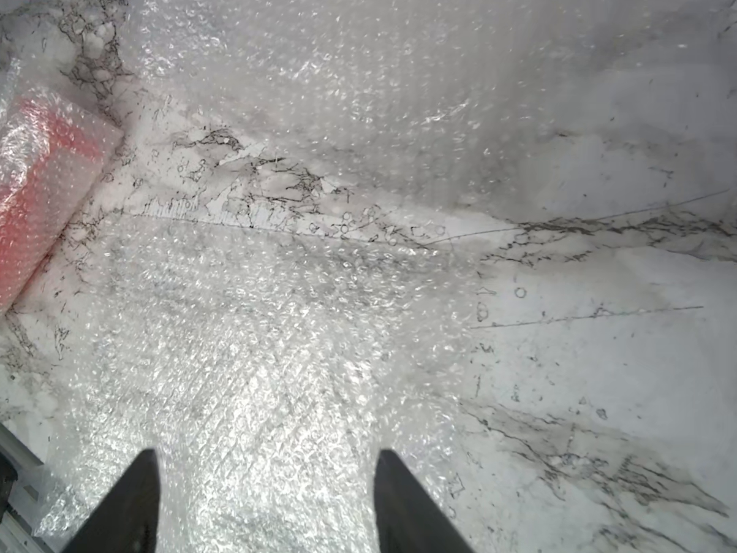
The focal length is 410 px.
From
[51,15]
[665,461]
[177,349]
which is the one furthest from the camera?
[51,15]

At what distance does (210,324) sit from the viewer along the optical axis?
30.5 cm

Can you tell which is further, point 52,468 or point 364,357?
point 52,468

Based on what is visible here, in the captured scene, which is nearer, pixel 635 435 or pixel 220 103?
pixel 635 435

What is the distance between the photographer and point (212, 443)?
29.8 centimetres

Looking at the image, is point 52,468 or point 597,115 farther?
point 52,468

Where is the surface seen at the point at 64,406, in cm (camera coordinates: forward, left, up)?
(33.1, 27.6, -11.3)

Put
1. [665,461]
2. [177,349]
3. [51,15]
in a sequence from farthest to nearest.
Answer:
[51,15] > [177,349] > [665,461]

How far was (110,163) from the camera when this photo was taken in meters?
0.337

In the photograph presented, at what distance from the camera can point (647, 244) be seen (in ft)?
0.831

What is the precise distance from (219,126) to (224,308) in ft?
0.455

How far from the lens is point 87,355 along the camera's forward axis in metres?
0.329

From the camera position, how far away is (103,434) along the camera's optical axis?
1.051 ft

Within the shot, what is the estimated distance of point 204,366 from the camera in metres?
0.303

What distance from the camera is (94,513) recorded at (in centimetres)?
6.7

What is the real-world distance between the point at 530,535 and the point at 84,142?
398mm

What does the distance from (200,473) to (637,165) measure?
330 mm

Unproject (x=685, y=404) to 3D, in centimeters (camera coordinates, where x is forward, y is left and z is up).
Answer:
(24.7, -14.7, -5.6)

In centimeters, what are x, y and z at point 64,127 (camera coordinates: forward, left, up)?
(27.9, 24.4, 11.2)

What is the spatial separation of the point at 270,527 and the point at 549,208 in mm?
259

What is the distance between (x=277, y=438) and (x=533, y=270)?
0.191 meters

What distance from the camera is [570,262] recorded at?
26.0cm

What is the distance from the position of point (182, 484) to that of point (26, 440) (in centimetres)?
18.4
